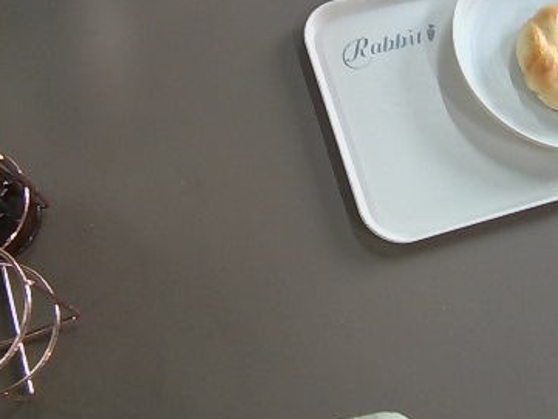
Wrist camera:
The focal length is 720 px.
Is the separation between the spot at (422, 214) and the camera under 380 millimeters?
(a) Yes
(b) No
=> (b) No
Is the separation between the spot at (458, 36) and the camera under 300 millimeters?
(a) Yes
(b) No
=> (b) No
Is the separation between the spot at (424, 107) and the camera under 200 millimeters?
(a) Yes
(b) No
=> (b) No
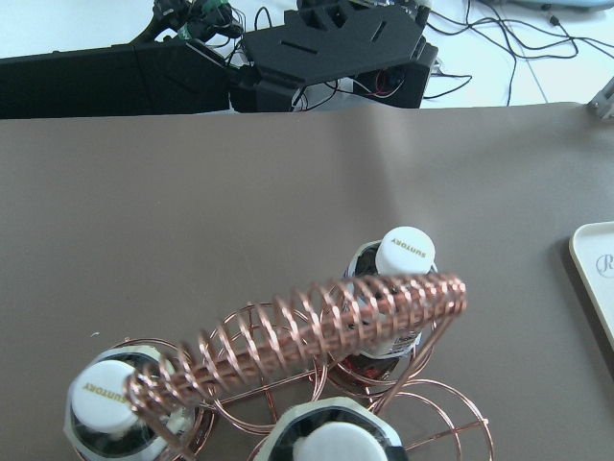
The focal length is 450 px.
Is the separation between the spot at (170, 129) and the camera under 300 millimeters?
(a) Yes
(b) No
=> (b) No
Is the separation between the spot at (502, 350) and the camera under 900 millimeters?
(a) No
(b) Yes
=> (b) Yes
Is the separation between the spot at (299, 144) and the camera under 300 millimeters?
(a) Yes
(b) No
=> (b) No
